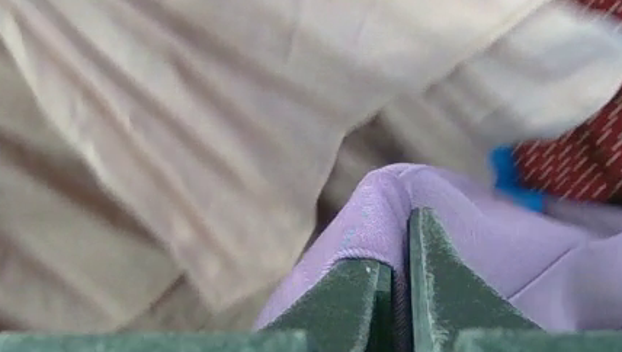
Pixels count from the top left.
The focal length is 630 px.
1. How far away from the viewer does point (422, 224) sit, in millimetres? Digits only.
124
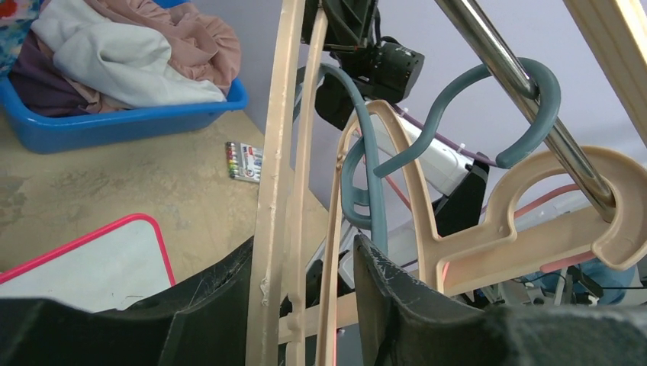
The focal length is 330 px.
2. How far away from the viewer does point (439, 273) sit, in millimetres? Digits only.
230
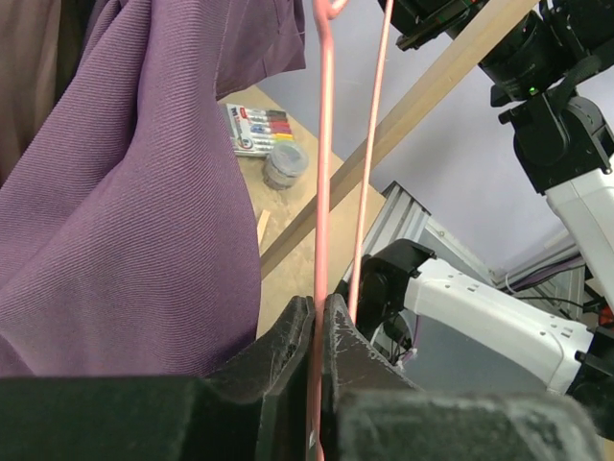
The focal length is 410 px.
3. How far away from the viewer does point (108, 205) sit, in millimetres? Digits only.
94
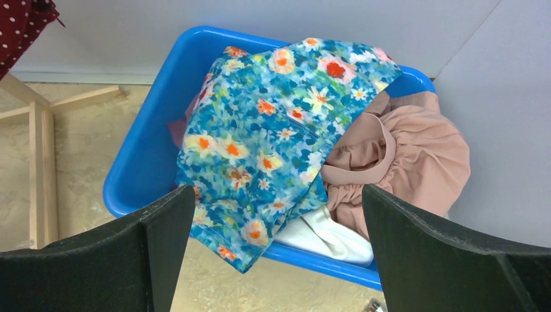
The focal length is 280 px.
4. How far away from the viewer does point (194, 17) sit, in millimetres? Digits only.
436
